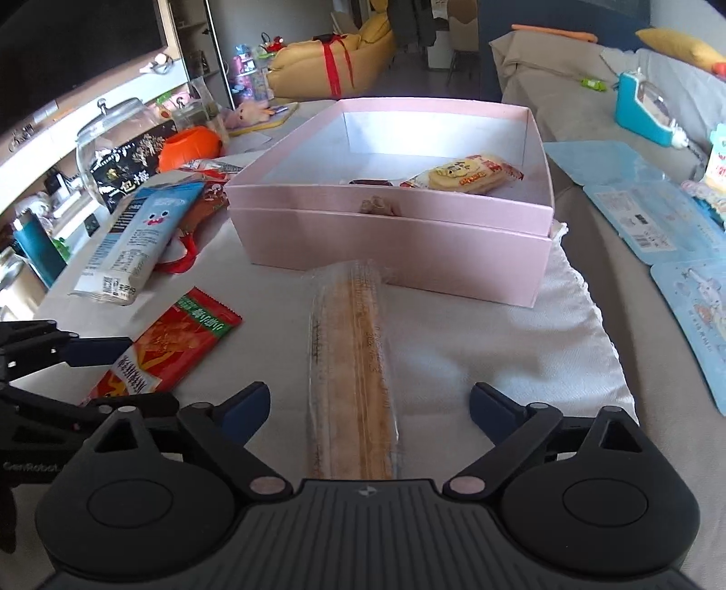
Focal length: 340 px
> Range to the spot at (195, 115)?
The spot at (195, 115) appears at a camera distance of 65 centimetres.
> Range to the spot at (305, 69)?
The spot at (305, 69) appears at a camera distance of 140 centimetres.
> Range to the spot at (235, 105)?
The spot at (235, 105) appears at a camera distance of 242 centimetres.
